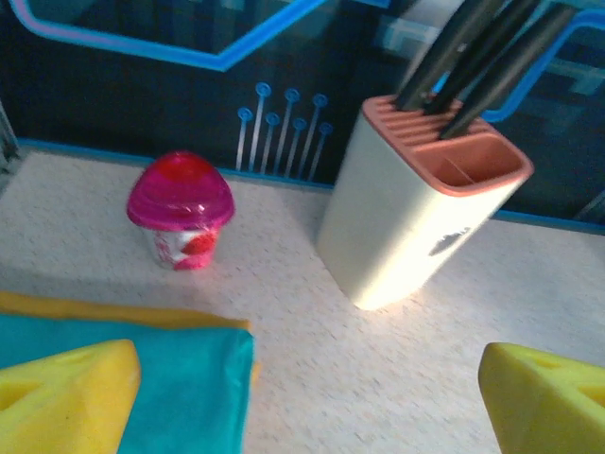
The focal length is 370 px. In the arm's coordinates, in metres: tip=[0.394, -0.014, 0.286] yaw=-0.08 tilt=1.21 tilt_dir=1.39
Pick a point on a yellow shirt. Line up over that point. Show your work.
Yellow shirt: at (114, 310)
Where the gripper would land: below the image
Error right in the image: about -0.115 m
Error up in the image: about 0.120 m
Image right, in the arm's axes = (cos(yaw), sin(yaw)) = (cos(-0.08), sin(-0.08)) = (0.997, -0.080)
Image up, in the arm's axes = (-sin(yaw), cos(yaw)) = (0.080, 0.997)
Move = error right * image right + error up * image up = -0.115 * (0.997, -0.080) + 0.120 * (0.080, 0.997) = (-0.105, 0.129) m
Goal = tip + move = (0.394, -0.014) + (-0.105, 0.129) = (0.289, 0.115) m
Distance to move = sqrt((-0.105)^2 + 0.129^2) = 0.166 m
Lined up before the move (within 0.02 m)? 0.166 >= 0.02, so no
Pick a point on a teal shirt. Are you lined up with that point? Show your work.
Teal shirt: at (181, 379)
Where the gripper would land: below the image
Error right in the image: about -0.042 m
Error up in the image: about 0.051 m
Image right, in the arm's axes = (cos(yaw), sin(yaw)) = (cos(-0.08), sin(-0.08)) = (0.997, -0.080)
Image up, in the arm's axes = (-sin(yaw), cos(yaw)) = (0.080, 0.997)
Move = error right * image right + error up * image up = -0.042 * (0.997, -0.080) + 0.051 * (0.080, 0.997) = (-0.038, 0.054) m
Goal = tip + move = (0.394, -0.014) + (-0.038, 0.054) = (0.356, 0.040) m
Distance to move = sqrt((-0.038)^2 + 0.054^2) = 0.066 m
Lined up (within 0.02 m)? 0.066 >= 0.02, so no
